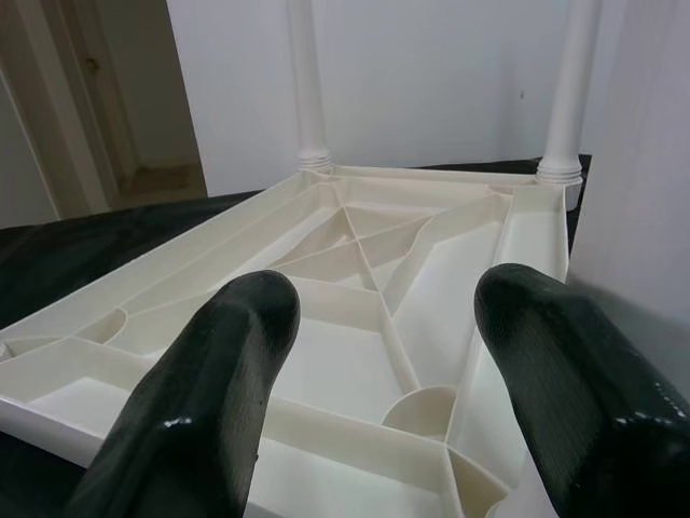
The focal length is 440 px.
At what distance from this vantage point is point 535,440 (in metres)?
0.075

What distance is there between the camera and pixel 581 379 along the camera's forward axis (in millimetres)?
63

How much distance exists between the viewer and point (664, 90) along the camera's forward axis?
0.237ft

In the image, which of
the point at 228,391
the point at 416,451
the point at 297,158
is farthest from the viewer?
the point at 297,158

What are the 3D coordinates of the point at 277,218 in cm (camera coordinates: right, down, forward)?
(-7.1, -4.0, 43.7)

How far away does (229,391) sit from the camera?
0.062m

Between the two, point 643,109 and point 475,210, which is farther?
point 475,210

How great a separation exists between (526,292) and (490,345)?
2.0cm

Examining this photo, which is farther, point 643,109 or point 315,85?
point 315,85

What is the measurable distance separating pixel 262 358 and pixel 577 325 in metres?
0.052

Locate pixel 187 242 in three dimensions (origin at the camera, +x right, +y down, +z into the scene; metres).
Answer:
(-0.127, -0.013, 0.345)

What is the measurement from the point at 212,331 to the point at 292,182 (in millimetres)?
448

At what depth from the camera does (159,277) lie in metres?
0.308

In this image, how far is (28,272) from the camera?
1.346 ft

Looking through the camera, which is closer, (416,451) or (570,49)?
(416,451)

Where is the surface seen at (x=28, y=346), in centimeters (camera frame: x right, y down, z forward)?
(-16.9, 4.6, 23.1)

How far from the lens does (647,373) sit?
61 millimetres

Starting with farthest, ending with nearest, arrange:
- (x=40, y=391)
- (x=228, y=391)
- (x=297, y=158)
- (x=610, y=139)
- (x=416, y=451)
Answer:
1. (x=297, y=158)
2. (x=40, y=391)
3. (x=416, y=451)
4. (x=610, y=139)
5. (x=228, y=391)

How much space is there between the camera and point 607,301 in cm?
8.9

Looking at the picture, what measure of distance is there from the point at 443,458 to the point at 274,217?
0.326 metres

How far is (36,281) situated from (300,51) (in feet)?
1.139

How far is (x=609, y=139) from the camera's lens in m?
0.084

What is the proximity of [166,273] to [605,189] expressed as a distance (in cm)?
29.4
